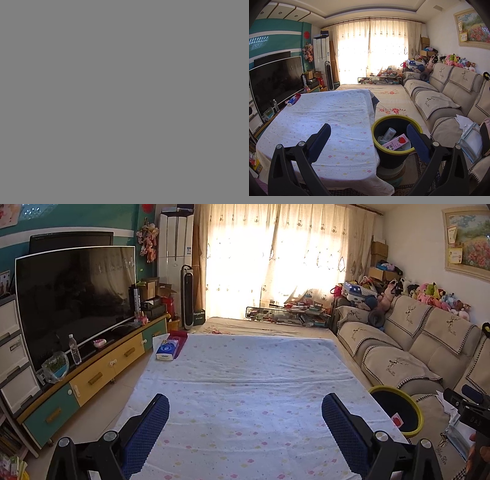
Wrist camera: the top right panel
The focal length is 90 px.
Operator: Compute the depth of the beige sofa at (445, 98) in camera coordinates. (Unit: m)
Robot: approx. 0.98 metres
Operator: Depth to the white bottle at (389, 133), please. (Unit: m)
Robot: approx. 0.45 metres
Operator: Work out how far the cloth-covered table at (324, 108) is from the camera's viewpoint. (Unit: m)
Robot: approx. 0.46 metres
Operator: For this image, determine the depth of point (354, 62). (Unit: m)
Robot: approx. 2.84 metres
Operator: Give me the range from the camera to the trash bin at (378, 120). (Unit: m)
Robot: approx. 0.44 metres
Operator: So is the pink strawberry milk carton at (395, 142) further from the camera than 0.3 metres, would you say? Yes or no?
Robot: yes
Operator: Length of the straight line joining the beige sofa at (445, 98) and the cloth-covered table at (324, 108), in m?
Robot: approx. 1.42 metres
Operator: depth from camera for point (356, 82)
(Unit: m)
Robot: approx. 2.97 metres
